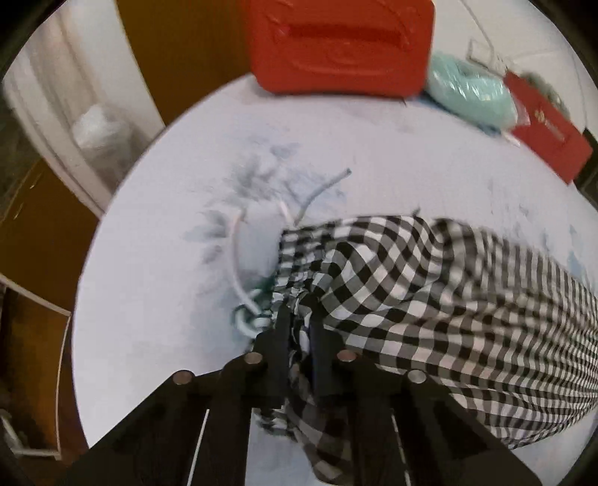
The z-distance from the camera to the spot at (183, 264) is 20.3 cm.
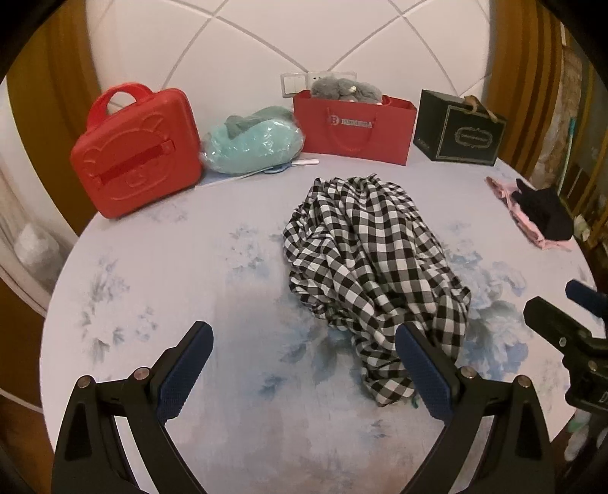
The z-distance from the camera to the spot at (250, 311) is 30.5 cm.
